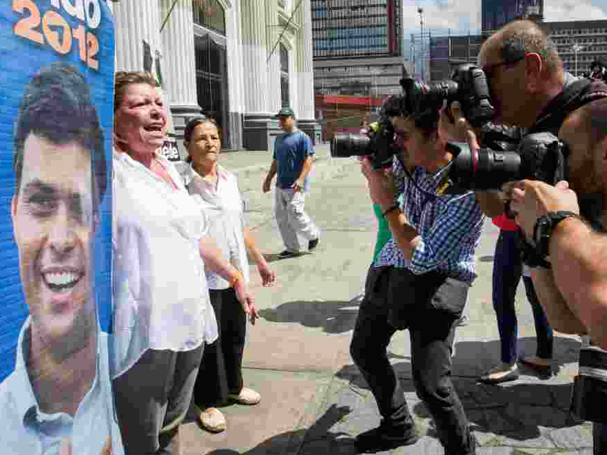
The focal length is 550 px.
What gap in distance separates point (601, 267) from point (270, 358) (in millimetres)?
2939

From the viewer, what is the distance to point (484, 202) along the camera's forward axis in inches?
76.9

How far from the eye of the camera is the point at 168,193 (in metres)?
1.90

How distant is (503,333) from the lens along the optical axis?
3.16 m

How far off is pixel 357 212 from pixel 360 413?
7142mm

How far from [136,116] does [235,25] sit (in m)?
16.4

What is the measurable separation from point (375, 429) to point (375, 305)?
666 mm

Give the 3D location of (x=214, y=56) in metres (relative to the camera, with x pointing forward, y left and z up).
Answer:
(17.38, 2.81, 5.43)

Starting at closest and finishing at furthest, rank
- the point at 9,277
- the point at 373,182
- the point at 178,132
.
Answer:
the point at 9,277
the point at 373,182
the point at 178,132

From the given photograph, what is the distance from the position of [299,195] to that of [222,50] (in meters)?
12.2

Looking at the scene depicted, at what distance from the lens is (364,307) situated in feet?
7.94

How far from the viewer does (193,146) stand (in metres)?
2.87

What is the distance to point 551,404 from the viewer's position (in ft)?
9.63

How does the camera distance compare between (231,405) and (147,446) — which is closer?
(147,446)

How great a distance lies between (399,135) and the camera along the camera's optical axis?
87.6 inches

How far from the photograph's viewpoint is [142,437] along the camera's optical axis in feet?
6.10

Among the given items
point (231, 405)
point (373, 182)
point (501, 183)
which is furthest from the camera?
point (231, 405)

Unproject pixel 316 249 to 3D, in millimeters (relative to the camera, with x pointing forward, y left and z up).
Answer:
(7004, -169, -283)

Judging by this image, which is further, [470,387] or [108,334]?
[470,387]

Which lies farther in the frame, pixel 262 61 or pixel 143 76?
pixel 262 61

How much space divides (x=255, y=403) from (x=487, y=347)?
1688mm

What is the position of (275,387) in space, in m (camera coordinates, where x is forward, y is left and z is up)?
(3.28, 0.17, -0.97)

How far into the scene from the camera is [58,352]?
1171mm
